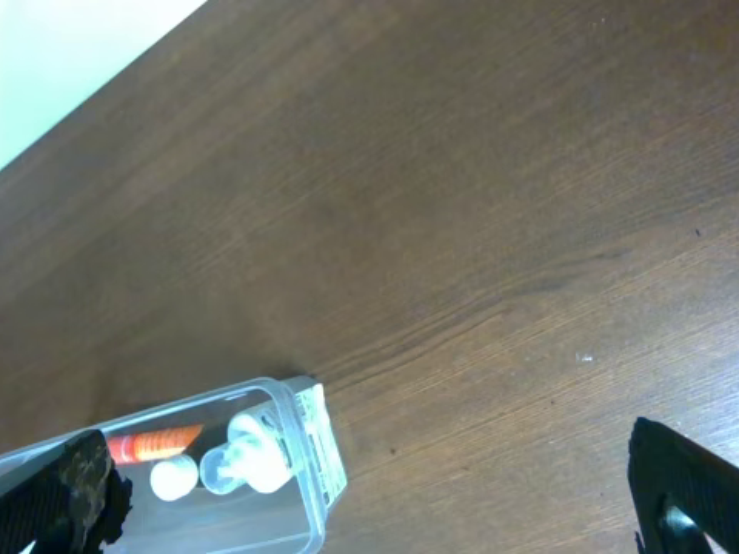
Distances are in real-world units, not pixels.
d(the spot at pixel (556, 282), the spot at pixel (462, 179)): 116 mm.
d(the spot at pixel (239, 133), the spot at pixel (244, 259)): 127 mm.
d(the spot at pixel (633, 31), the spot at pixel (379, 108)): 212 mm.
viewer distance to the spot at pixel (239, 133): 495 mm.
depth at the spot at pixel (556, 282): 409 mm.
